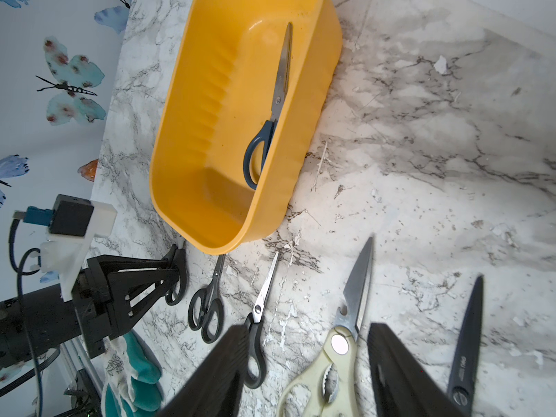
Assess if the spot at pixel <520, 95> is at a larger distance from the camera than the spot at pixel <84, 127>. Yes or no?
no

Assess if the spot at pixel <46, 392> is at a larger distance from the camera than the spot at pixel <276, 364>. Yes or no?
yes

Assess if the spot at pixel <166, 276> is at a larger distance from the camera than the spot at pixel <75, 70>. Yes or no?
no

